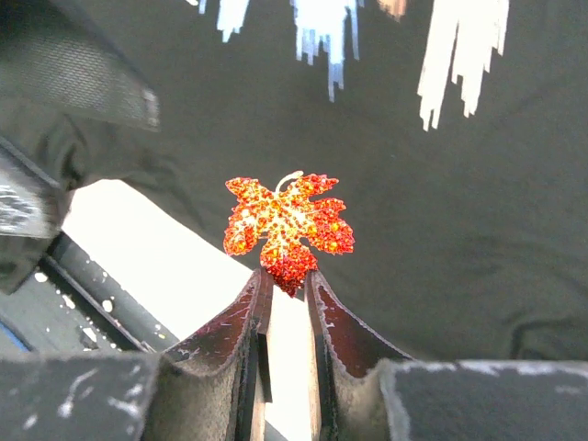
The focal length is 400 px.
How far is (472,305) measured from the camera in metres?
0.229

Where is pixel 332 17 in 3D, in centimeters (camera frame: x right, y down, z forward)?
(2.3, -12.4, 24.3)

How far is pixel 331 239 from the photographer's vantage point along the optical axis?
0.134 metres

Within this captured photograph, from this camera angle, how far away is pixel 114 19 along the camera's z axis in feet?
0.933

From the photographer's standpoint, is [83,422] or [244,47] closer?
[83,422]

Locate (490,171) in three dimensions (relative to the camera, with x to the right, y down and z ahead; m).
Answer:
(0.111, -0.028, 0.223)

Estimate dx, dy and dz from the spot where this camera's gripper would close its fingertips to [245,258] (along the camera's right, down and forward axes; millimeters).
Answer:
(-30, 4, 118)

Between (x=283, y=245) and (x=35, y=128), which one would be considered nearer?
(x=283, y=245)

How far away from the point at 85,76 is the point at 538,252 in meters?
0.230

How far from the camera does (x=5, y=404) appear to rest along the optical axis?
3.2 cm

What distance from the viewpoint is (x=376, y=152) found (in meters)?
0.240

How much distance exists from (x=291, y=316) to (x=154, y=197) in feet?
0.419

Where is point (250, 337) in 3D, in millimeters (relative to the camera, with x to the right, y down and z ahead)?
(-9, 25, 86)

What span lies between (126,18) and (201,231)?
160 mm

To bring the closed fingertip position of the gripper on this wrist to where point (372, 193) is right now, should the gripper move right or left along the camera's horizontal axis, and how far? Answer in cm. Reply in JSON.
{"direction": "right", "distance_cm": 5.0}

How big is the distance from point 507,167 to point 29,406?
24.0 centimetres

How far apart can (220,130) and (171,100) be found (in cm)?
4.3

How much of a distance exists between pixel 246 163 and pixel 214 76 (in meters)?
0.062

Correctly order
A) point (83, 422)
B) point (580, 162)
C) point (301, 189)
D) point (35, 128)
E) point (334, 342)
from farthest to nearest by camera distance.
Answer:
point (35, 128) > point (580, 162) > point (301, 189) > point (334, 342) > point (83, 422)

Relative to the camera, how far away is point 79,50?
119mm

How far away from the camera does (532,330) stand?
218mm

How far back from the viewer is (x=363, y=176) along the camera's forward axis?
24.4 centimetres

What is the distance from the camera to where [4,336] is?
32.7cm

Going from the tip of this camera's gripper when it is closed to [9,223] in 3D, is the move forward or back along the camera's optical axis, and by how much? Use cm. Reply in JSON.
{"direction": "back", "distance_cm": 6.0}

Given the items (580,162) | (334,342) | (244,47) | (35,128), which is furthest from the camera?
(35,128)

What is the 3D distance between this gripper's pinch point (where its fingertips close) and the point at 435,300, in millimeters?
124
